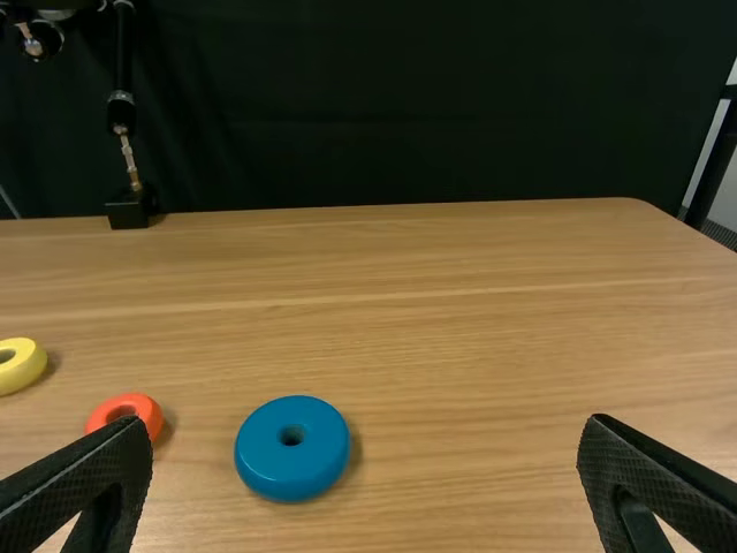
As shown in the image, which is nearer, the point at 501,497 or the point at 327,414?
the point at 501,497

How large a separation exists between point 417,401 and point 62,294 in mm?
357

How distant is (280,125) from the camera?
66.7 cm

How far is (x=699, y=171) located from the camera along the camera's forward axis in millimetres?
748

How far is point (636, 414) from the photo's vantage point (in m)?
0.298

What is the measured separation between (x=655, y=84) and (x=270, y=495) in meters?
0.774

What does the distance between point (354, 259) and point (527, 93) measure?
404 mm

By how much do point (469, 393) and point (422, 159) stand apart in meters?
0.474

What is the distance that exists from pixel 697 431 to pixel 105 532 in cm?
33.8

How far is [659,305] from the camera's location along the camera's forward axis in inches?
16.11

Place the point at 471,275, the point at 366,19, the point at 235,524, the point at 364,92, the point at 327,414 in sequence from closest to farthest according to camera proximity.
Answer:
the point at 235,524 → the point at 327,414 → the point at 471,275 → the point at 366,19 → the point at 364,92

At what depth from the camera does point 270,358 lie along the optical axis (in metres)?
0.348

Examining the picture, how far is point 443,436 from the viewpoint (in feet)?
0.932

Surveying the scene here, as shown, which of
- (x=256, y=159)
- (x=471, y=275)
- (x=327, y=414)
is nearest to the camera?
(x=327, y=414)

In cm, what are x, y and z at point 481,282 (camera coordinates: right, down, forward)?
(12.0, 0.4, 44.5)

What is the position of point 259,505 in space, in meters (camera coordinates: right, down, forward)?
(-0.056, 0.125, 0.244)

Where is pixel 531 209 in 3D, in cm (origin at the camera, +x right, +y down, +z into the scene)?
(23.4, -9.5, 61.1)

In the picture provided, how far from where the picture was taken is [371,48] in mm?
621

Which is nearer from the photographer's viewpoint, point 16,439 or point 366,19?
point 16,439

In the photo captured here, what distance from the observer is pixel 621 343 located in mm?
362

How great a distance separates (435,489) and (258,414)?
11.3 cm

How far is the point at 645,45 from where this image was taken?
0.639 m

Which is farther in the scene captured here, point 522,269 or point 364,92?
point 364,92
